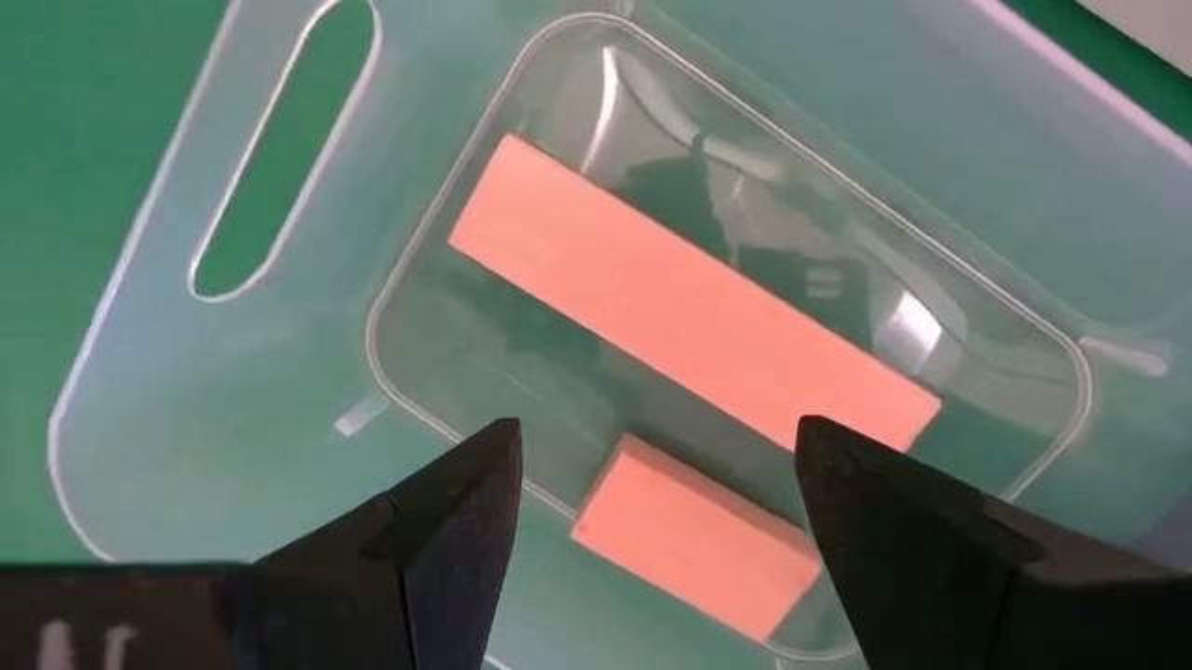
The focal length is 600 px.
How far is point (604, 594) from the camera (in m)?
0.182
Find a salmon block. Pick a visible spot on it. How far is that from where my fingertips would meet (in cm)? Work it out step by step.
Where the fingertips would meet: at (656, 438), depth ≈ 10.9 cm
Salmon block: at (548, 231), depth ≈ 13.8 cm
Ahead = object depth − fingertip depth = 13.8 − 10.9 = 2.9 cm
Right of the fingertips ≈ -2.2 cm
Down from the fingertips ≈ -4.3 cm
Distance = √(ahead² + right² + down²) = √(2.9² + (-2.2)² + (-4.3)²) = 5.6 cm
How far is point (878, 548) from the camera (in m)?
0.079
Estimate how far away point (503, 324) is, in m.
0.165
